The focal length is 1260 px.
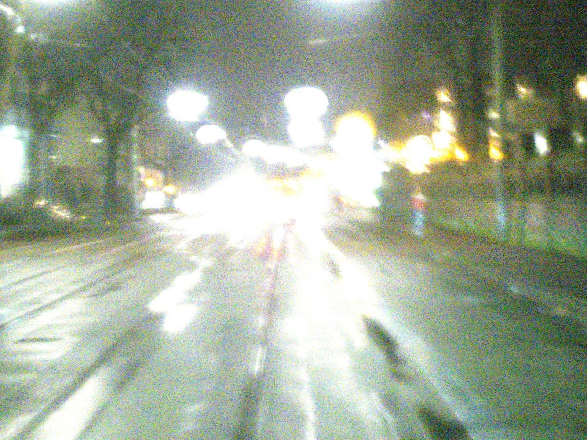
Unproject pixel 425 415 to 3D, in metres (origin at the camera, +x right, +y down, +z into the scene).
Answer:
(0.91, 1.34, 8.62)

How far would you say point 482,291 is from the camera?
19116 millimetres

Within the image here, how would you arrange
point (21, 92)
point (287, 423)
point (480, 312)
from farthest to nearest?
point (21, 92) → point (480, 312) → point (287, 423)

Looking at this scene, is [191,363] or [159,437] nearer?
[159,437]

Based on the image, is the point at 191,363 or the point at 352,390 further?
the point at 191,363

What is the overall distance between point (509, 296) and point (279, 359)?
8.06 meters

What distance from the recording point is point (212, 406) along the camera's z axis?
876 cm

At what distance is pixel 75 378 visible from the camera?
10.4 meters

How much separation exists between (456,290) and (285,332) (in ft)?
20.8

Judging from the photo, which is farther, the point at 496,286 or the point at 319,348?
the point at 496,286

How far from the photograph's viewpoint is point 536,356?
38.5 feet

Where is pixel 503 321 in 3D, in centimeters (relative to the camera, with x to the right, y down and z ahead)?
(259, 125, 1549)

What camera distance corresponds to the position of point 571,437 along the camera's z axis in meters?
8.03

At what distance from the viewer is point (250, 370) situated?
10716 millimetres

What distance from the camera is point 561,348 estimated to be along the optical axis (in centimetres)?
1237

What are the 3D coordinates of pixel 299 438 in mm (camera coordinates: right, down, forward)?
(40, 1331, 7699)

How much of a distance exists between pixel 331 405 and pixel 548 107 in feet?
117

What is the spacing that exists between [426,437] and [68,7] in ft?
117

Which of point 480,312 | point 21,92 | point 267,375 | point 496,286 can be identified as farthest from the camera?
point 21,92

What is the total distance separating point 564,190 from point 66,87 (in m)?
25.3

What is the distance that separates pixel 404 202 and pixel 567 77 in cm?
3001

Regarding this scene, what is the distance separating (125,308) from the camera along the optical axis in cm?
1628

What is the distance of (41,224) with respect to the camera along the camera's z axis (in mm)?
48362
